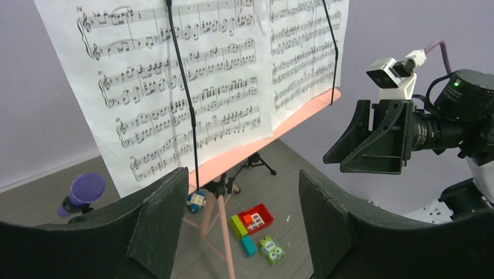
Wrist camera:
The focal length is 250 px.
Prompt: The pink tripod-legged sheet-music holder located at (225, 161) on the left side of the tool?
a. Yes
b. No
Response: a. Yes

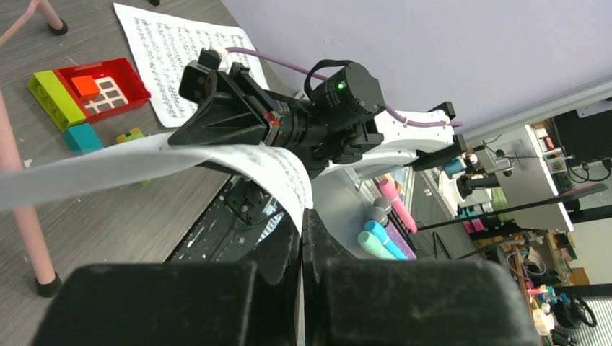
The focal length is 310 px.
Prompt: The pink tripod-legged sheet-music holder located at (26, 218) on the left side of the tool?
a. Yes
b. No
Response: a. Yes

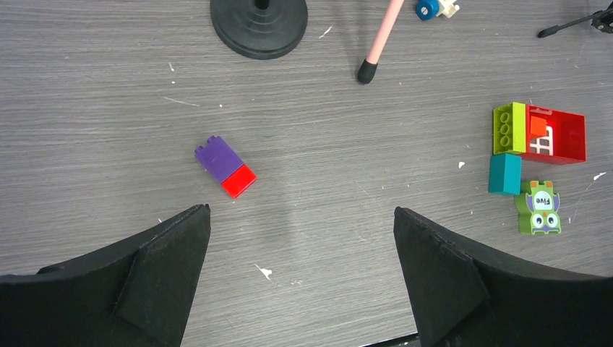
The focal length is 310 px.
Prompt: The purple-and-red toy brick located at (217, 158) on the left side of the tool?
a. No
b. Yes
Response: b. Yes

